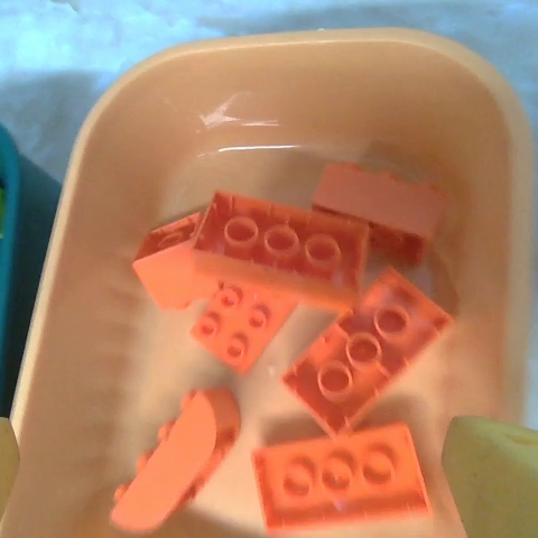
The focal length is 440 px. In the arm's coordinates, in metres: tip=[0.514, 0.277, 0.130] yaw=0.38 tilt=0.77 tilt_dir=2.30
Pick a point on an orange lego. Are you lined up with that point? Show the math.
Orange lego: at (348, 367)
Where the gripper would land, going straight down: (306, 416)
Gap right in the picture ≈ 0.020 m
Gap up in the picture ≈ 0.020 m
Picture right, in the arm's axes = (cos(yaw), sin(yaw)) = (cos(0.38), sin(0.38)) = (0.929, 0.371)
Picture up, in the arm's axes = (-sin(yaw), cos(yaw)) = (-0.371, 0.929)
Move = gap right × picture right + gap up × picture up = 0.020 × (0.929, 0.371) + 0.020 × (-0.371, 0.929) = (0.011, 0.026) m
Goal = tip + move = (0.514, 0.277) + (0.011, 0.026) = (0.525, 0.303) m
Distance to move = √(0.011² + 0.026²) = 0.028 m
Lined up (within 0.02 m)? 0.028 ≥ 0.02, so no
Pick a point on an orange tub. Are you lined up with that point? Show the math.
Orange tub: at (246, 114)
Where the gripper would land, going straight down: (306, 416)
Gap right in the picture ≈ -0.017 m
Gap up in the picture ≈ 0.134 m
Picture right, in the arm's axes = (cos(yaw), sin(yaw)) = (cos(0.38), sin(0.38)) = (0.929, 0.371)
Picture up, in the arm's axes = (-sin(yaw), cos(yaw)) = (-0.371, 0.929)
Move = gap right × picture right + gap up × picture up = -0.017 × (0.929, 0.371) + 0.134 × (-0.371, 0.929) = (-0.066, 0.118) m
Goal = tip + move = (0.514, 0.277) + (-0.066, 0.118) = (0.448, 0.395) m
Distance to move = √((-0.066)² + 0.118²) = 0.135 m
Lined up (within 0.02 m)? 0.135 ≥ 0.02, so no
